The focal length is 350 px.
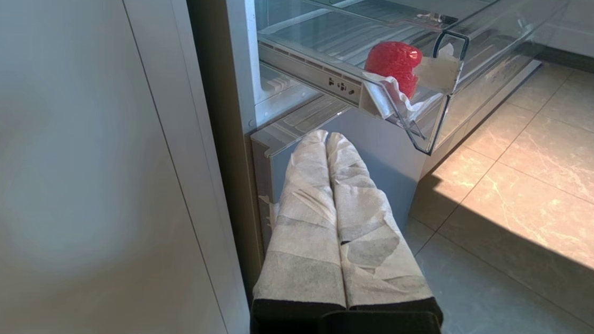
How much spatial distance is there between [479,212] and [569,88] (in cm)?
135.0

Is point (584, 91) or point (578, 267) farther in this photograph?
point (584, 91)

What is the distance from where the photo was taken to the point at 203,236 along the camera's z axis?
56.6cm

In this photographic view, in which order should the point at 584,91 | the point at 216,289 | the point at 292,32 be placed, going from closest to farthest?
the point at 292,32 → the point at 216,289 → the point at 584,91

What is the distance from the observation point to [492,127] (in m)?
1.840

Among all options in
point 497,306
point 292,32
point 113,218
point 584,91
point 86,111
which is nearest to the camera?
point 86,111

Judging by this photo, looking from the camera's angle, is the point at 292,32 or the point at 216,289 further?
the point at 216,289

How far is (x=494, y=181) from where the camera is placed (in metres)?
1.548

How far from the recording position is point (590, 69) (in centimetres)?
221.4

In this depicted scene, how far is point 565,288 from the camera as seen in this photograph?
1.179 m

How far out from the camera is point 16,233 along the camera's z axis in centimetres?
32.9

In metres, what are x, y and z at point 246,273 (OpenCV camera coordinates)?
(-0.112, 0.235, 0.765)

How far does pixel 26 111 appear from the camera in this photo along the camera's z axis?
0.290 meters

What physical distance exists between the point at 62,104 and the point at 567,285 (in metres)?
1.518

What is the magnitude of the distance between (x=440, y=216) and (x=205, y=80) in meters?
1.223

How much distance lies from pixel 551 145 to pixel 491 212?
645 millimetres

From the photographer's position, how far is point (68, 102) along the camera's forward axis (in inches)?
12.30

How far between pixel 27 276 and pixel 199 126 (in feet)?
0.813

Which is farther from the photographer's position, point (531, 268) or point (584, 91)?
point (584, 91)

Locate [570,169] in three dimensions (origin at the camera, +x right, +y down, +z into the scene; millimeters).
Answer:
(1281, 10, 1610)

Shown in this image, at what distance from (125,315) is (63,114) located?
32.6cm

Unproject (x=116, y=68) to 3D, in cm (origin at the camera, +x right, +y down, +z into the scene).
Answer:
(-17.5, -9.6, 33.2)

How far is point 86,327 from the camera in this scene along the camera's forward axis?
452 mm
